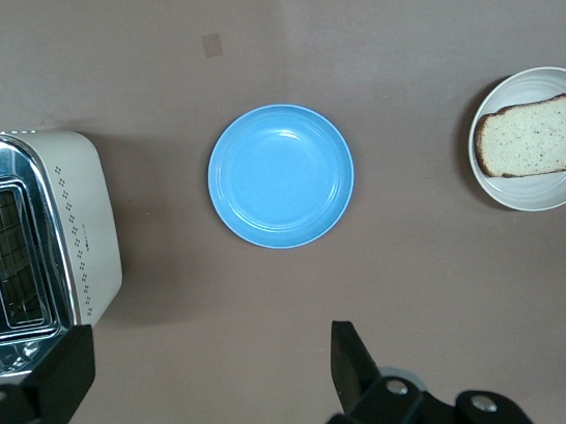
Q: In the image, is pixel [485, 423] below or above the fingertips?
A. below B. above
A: A
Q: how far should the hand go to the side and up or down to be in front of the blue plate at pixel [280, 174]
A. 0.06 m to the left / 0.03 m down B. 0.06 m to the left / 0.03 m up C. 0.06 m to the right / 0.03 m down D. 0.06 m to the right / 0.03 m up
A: D
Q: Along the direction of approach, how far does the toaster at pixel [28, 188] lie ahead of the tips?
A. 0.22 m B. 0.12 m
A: A
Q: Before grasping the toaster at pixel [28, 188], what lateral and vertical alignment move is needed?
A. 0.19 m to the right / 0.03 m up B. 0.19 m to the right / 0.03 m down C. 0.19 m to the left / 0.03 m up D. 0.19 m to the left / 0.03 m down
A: C
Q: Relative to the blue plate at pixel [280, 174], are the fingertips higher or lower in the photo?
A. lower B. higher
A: A
